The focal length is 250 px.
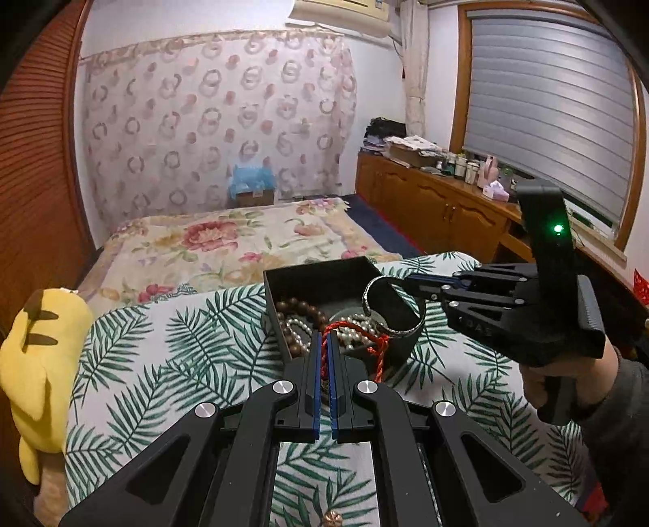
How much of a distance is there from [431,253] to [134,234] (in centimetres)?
177.4

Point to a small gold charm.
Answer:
(332,518)

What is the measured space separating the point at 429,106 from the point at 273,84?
1325 millimetres

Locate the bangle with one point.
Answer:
[388, 329]

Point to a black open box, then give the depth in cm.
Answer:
[312, 271], 29.0 cm

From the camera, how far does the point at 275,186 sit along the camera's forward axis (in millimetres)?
1934

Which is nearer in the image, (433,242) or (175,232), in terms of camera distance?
(175,232)

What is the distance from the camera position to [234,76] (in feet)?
4.433

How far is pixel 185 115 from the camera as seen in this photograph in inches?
53.91

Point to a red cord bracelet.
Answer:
(364,335)

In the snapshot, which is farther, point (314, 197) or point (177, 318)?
point (314, 197)

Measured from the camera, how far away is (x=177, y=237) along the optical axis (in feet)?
3.308

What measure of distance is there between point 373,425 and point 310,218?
124.8cm

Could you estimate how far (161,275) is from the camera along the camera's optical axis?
0.777 metres

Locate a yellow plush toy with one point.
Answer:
(37, 356)

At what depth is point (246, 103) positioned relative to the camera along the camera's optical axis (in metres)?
1.527

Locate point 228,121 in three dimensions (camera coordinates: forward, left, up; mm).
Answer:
(1562, 742, 1196)

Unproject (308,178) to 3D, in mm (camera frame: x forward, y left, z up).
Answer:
(2060, 142, 847)

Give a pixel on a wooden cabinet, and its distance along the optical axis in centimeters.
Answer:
(439, 211), 145.9 centimeters

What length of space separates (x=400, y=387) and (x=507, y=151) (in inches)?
73.56

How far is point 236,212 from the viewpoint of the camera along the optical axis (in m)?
1.256

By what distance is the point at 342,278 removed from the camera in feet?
1.013

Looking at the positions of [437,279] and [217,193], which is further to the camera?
[217,193]
